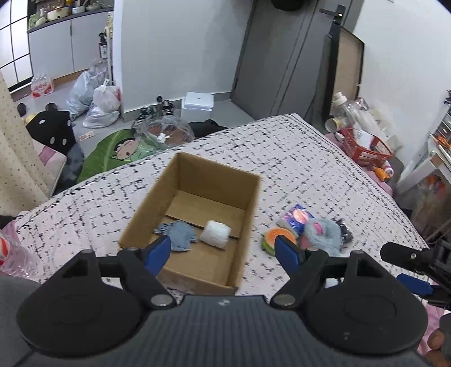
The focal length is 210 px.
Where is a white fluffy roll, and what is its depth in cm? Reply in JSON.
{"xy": [215, 233], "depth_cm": 32.6}
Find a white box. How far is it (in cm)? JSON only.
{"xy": [197, 104], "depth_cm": 126.3}
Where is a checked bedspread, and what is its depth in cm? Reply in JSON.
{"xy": [295, 158], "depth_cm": 53.9}
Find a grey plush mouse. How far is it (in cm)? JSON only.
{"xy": [324, 234], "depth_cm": 33.5}
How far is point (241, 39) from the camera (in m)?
1.289
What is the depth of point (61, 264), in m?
0.258
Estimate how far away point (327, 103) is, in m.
0.733
